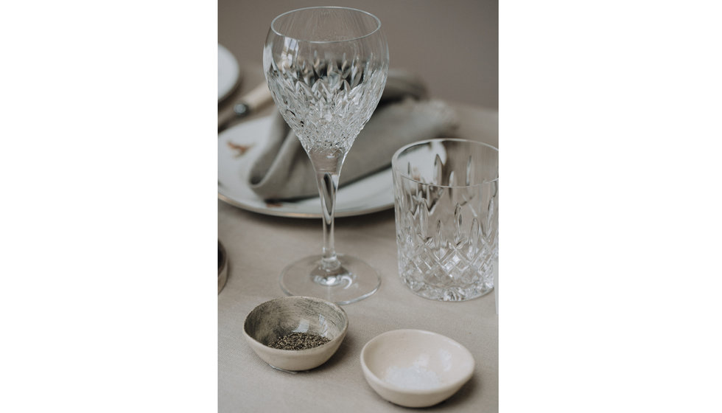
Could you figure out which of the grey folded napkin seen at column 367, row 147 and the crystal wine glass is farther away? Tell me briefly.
I think the grey folded napkin.
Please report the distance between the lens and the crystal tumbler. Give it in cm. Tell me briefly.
It's roughly 67.6 centimeters from the lens.
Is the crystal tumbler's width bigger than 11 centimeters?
nope
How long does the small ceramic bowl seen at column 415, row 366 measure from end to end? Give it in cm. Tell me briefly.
I make the small ceramic bowl seen at column 415, row 366 about 7.2 centimeters.
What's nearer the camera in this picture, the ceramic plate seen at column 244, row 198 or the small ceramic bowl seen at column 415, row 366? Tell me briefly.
The small ceramic bowl, by the look of it.
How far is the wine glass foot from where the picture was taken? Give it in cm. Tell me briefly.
I'd estimate 72.9 centimeters.
